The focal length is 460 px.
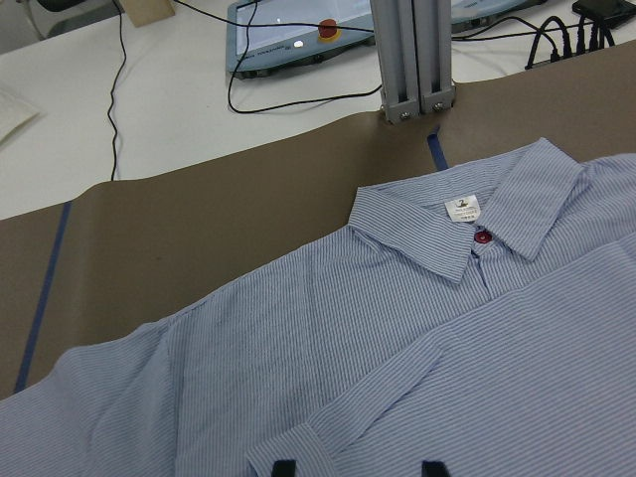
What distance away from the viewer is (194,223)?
0.45 m

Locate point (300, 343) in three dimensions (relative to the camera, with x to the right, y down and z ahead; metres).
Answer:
(-0.014, 0.081, 0.350)

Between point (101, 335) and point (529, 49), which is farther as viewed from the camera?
point (529, 49)

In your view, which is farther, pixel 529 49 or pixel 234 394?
pixel 529 49

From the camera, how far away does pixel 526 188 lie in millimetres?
380

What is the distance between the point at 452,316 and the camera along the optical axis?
0.34 meters

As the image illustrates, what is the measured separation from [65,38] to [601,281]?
1143mm

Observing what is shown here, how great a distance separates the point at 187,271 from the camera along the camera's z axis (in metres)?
0.42

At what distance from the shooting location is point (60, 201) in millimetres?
693

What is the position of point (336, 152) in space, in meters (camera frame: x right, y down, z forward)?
(0.017, -0.085, 0.460)

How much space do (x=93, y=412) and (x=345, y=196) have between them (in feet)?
0.90

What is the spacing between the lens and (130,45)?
0.93 metres

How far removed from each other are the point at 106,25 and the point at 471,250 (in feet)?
3.26

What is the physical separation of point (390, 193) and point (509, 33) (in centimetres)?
41.7

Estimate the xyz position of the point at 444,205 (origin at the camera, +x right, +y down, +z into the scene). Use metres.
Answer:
(0.107, -0.027, 0.393)

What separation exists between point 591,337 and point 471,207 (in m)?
0.13

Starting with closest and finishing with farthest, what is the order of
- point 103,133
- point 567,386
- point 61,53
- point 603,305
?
point 567,386, point 603,305, point 103,133, point 61,53

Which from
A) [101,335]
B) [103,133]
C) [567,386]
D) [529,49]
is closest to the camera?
[567,386]

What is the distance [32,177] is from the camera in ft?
2.44

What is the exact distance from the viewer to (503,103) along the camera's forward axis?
44.4 cm

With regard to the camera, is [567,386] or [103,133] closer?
[567,386]

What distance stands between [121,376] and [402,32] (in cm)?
36.0

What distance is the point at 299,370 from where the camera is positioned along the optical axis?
33.8 cm
